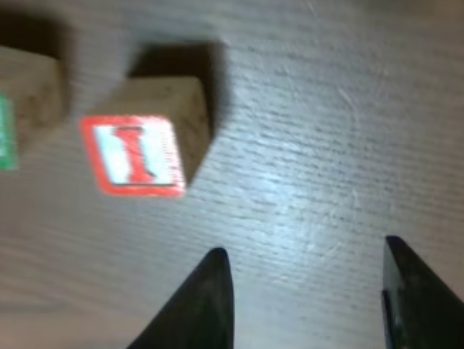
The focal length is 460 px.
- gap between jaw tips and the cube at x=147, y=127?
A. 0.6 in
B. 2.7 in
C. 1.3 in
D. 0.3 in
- B
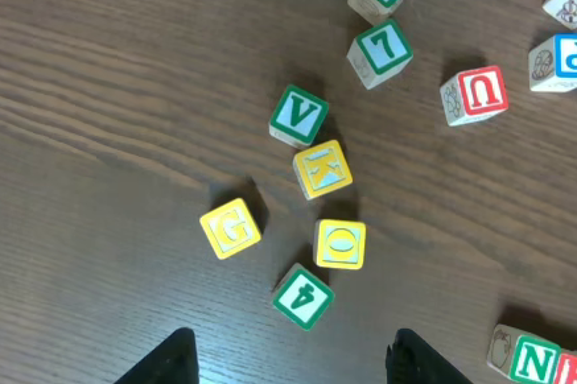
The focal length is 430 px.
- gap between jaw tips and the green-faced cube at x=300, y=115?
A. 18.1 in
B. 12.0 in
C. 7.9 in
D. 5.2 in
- C
